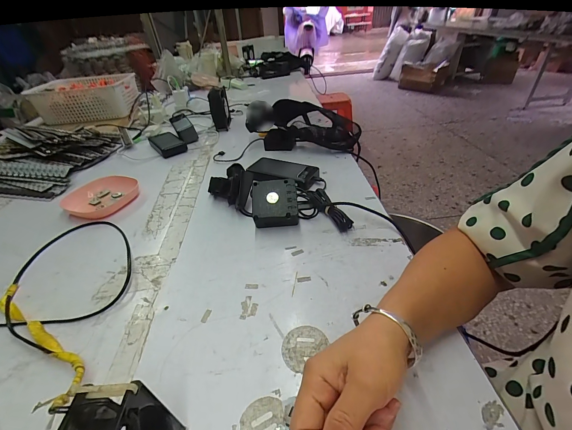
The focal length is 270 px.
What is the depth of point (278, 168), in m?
0.603
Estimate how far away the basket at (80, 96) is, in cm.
123.9
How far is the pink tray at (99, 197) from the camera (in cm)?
60.2
